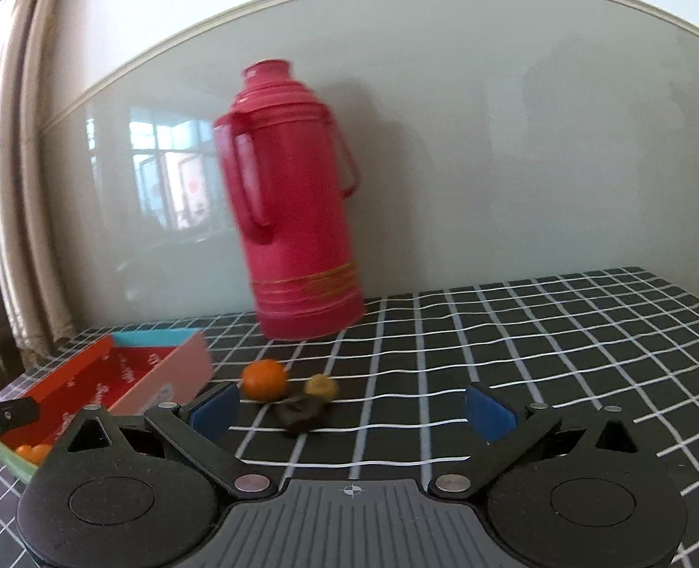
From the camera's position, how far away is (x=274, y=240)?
1.289 ft

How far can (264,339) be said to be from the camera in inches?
17.35

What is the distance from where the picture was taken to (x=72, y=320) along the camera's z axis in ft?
2.099

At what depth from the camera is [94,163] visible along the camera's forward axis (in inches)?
22.22

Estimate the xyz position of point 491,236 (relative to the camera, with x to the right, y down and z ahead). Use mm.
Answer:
(220, -75, 498)

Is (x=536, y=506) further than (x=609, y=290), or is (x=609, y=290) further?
(x=609, y=290)

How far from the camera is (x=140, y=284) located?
0.618m

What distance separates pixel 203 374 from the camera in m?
0.340

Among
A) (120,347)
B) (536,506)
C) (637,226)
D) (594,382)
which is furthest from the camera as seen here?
(637,226)

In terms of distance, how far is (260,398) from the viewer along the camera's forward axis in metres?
0.286

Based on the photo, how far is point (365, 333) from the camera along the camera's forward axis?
1.344ft

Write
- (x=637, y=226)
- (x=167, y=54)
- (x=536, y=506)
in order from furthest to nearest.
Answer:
(x=167, y=54)
(x=637, y=226)
(x=536, y=506)

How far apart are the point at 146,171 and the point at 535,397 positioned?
2.297 ft

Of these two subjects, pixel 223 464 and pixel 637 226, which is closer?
pixel 223 464

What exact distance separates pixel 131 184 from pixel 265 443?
59.0 cm

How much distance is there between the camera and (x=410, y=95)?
461 mm

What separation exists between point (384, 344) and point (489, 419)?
27.4cm

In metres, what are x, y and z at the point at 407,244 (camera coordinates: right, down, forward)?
(0.089, -0.061, 0.521)

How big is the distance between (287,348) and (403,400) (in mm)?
180

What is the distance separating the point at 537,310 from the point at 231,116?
0.421 metres

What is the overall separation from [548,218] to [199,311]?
0.638 meters

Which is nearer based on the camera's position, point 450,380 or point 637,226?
point 450,380

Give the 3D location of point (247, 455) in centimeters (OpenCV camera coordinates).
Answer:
(-7.7, 12.9, 22.8)
